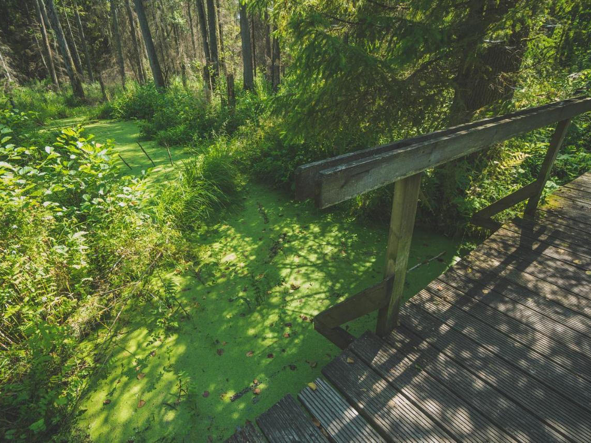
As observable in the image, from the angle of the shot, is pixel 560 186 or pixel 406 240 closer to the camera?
pixel 406 240

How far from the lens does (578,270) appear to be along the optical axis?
2.60 m

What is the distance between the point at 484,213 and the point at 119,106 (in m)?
13.7

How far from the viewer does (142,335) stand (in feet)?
9.03

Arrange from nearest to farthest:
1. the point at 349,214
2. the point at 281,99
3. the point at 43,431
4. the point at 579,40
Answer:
the point at 43,431 → the point at 281,99 → the point at 349,214 → the point at 579,40

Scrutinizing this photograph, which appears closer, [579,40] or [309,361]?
[309,361]

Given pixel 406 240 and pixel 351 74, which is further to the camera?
pixel 351 74

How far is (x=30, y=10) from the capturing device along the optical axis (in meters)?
21.5

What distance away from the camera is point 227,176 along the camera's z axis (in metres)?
5.36

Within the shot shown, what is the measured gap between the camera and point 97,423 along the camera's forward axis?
6.73 feet

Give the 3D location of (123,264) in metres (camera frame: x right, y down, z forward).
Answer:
(-1.94, 0.48, 3.23)

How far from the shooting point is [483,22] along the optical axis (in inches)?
116

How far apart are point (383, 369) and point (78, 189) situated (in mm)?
3851

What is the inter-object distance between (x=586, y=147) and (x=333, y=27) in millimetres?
5319

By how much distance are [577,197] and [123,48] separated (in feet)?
95.2

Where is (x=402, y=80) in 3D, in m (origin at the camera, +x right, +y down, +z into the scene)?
(1.18, -1.58, 3.28)

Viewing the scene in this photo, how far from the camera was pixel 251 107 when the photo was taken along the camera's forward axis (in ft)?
28.1

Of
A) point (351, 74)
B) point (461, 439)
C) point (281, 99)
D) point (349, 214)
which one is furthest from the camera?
point (349, 214)

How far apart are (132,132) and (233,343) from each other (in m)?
9.41

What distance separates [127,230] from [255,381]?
7.73 feet

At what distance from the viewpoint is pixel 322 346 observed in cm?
256

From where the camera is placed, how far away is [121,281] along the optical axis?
3176mm

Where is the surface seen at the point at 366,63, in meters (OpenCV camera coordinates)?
(0.69, -1.57, 2.90)
